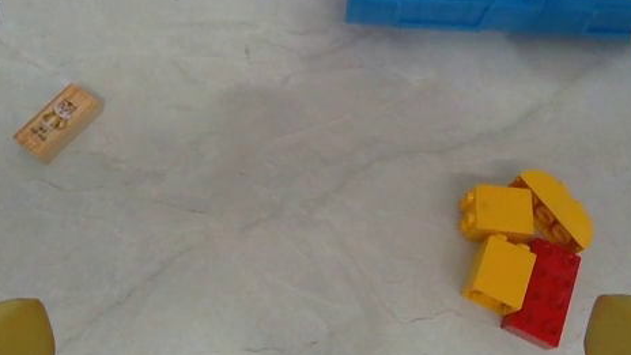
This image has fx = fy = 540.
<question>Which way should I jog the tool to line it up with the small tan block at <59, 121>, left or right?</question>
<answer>Relative to the end effector, the small tan block at <59, 121> falls on the left.</answer>
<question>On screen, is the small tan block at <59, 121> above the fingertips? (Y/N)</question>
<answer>Y.</answer>
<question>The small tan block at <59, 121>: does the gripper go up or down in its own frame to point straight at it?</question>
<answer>In the gripper's own frame, the vertical direction toward the small tan block at <59, 121> is down.</answer>
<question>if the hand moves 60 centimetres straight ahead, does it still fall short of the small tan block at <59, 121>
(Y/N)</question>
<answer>N</answer>
